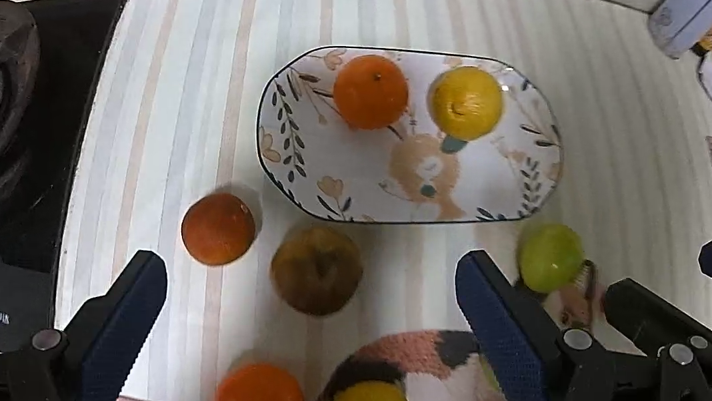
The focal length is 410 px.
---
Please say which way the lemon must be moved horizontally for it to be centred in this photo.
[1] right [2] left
[2] left
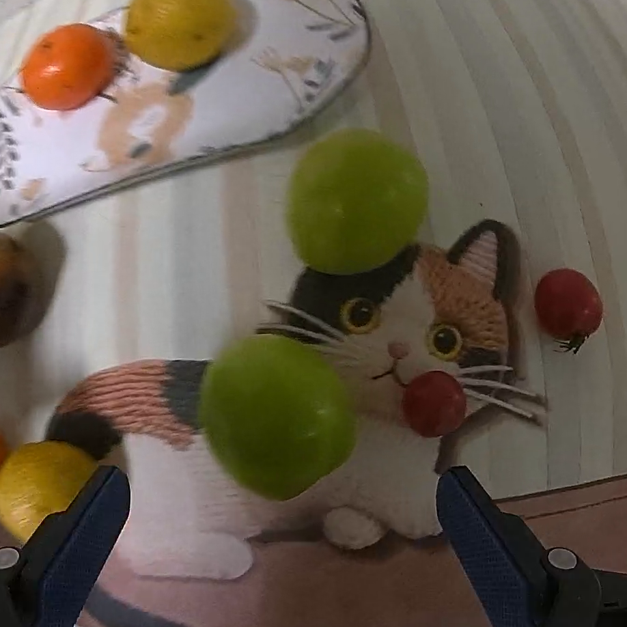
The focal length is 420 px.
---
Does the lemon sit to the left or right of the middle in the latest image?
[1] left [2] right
[1] left
